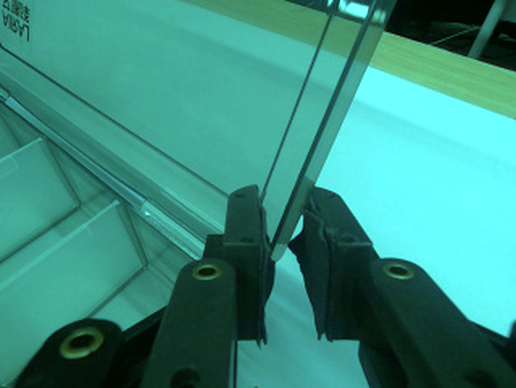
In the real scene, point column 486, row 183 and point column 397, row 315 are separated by 152mm, point to point.
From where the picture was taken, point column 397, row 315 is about 56mm away.
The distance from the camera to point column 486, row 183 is 175mm.
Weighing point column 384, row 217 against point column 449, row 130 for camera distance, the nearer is point column 384, row 217.
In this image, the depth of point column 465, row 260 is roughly 147mm.
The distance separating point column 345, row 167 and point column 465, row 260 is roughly 68mm.
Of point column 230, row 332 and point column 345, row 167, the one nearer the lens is point column 230, row 332.
